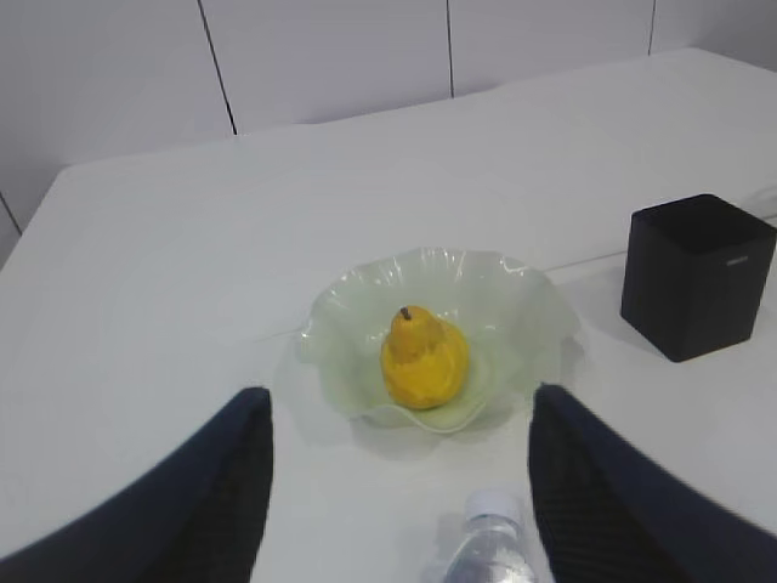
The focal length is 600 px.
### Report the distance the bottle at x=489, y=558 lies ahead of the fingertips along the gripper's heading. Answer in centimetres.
Still 14.0 centimetres.

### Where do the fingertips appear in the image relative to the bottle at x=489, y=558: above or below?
The fingertips appear above the bottle at x=489, y=558 in the image.

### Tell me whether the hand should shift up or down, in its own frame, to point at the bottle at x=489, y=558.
Shift down.

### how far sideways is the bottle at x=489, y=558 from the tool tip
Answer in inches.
Just about 2.0 inches right.

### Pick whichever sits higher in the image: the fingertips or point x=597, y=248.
In the image, point x=597, y=248 appears higher than the fingertips.

